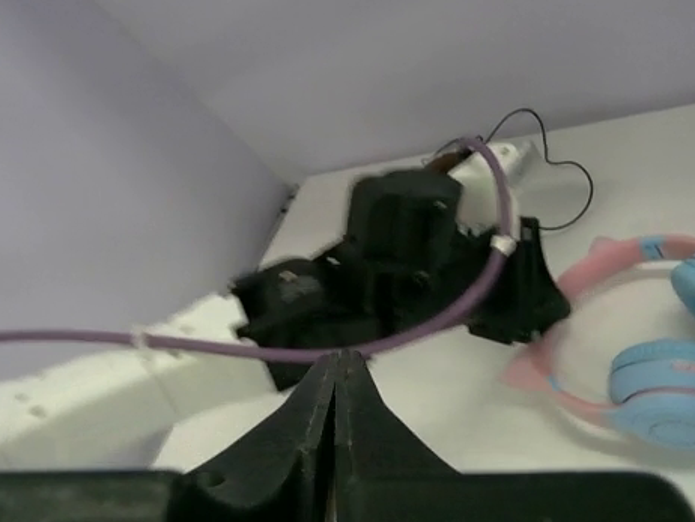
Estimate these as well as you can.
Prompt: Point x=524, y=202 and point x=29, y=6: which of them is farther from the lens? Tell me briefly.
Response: Of point x=524, y=202 and point x=29, y=6, the camera is farther from point x=29, y=6.

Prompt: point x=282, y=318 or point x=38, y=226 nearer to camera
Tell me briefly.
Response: In the depth comparison of point x=282, y=318 and point x=38, y=226, the closer one is point x=282, y=318.

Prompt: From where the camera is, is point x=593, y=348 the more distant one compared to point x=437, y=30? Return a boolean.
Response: false

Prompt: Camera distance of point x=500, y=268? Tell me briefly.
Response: The depth of point x=500, y=268 is 40.5 centimeters.

